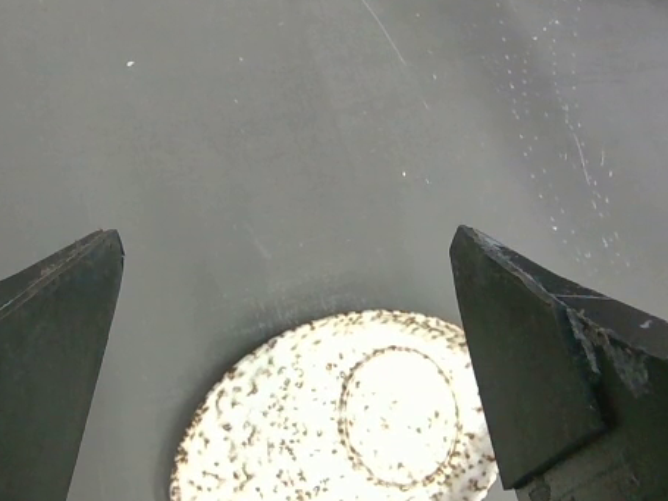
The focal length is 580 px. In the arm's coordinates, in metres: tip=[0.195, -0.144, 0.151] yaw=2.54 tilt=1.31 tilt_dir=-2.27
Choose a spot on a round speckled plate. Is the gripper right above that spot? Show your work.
Round speckled plate: pixel (350, 419)
Where the gripper would land: (185, 324)
Error right in the picture ≈ 0.081 m
Error up in the picture ≈ -0.040 m
Picture right, in the arm's axes = (cos(yaw), sin(yaw)) = (cos(2.54), sin(2.54)) = (-0.824, 0.566)
Picture up, in the arm's axes = (-sin(yaw), cos(yaw)) = (-0.566, -0.824)
Move = error right * picture right + error up * picture up = 0.081 * (-0.824, 0.566) + (-0.040) * (-0.566, -0.824) = (-0.044, 0.079) m
New position = tip + move = (0.195, -0.144) + (-0.044, 0.079) = (0.151, -0.065) m
Length of the move = sqrt((-0.044)^2 + 0.079^2) = 0.090 m
Lined up (within 0.02 m)? 0.090 >= 0.02, so no
